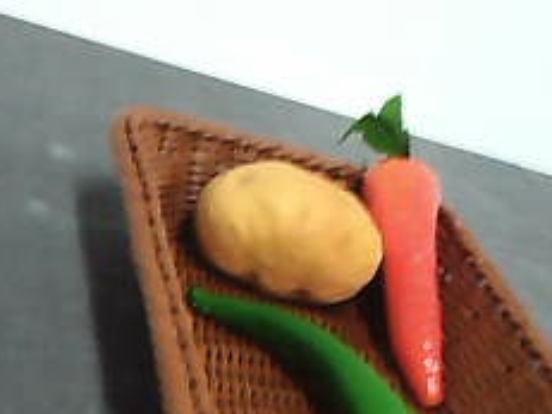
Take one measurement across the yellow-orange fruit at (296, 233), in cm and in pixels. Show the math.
Actual size ≈ 9.3 cm
Endpoints: (196, 200), (381, 262)
Size in the image = √((381 - 196)² + (262 - 200)²) = 195 px
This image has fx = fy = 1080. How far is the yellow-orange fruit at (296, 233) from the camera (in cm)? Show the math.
Distance = focal length × actual size / size in the image = 1080 × 9.3 / 195 = 51.5 cm
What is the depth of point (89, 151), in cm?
60.8
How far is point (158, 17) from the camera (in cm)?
77.0
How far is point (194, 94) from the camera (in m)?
0.758
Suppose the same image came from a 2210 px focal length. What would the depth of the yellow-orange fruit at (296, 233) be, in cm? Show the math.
Distance = focal length × actual size / size in the image = 2210 × 9.3 / 195 = 105.4 cm
